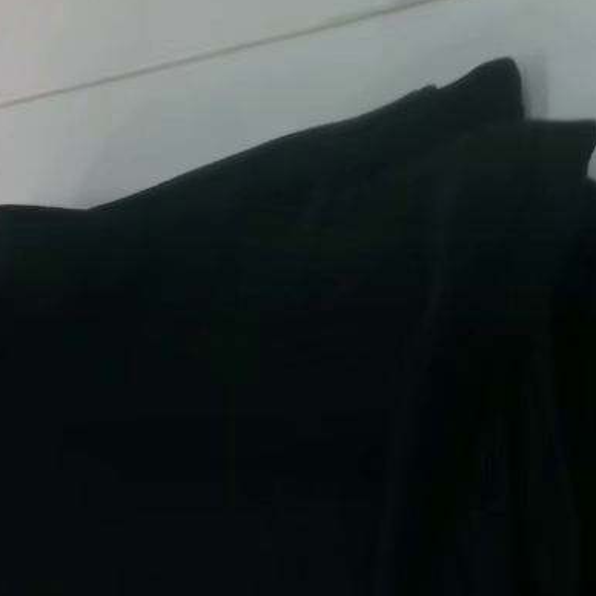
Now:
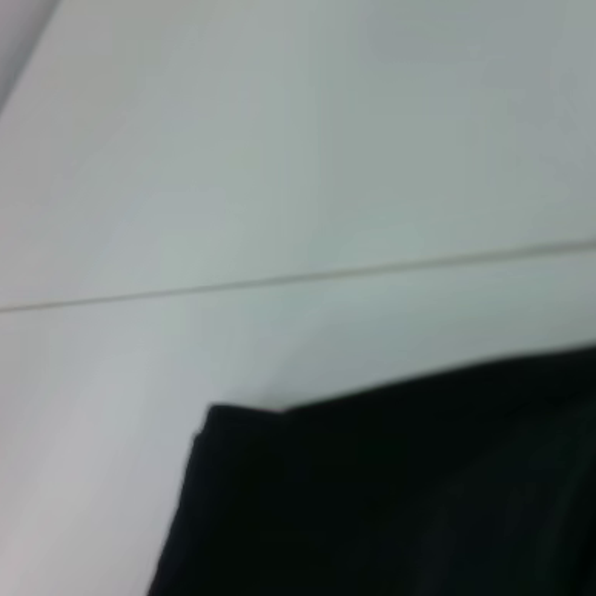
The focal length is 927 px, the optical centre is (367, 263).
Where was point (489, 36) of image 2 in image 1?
out of view
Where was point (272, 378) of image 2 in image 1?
[66, 187]
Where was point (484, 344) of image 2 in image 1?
[275, 123]
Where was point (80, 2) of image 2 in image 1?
out of view
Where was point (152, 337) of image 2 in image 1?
out of view
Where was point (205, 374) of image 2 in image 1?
out of view
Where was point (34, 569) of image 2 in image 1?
out of view
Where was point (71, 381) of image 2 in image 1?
out of view
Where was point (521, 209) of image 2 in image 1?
out of view
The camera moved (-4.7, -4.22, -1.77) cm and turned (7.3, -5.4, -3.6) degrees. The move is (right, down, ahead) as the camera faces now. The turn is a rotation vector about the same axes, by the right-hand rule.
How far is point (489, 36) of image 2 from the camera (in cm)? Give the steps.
Match in image 1: out of view, so can't triangulate
Depth by eye ≈ 48.5 cm
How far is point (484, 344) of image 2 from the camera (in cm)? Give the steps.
Match in image 1: (275, 123)
Lens distortion: small
Without the rotation = (275, 123) rotated by (-7.3, 5.4, 3.6) degrees = (368, 240)
Disparity in x = 368 - 484 = -116 px
Pixels from centre = 368 - 367 = 1 px
Depth = (focal length * move right - pixels from centre * move ahead) / disparity = (927 * (-4.7) - 1 * (-1.77)) / (-116) = (-4356.9 - (-1.77)) / (-116) = -4355.13 / (-116) = 37.5 cm
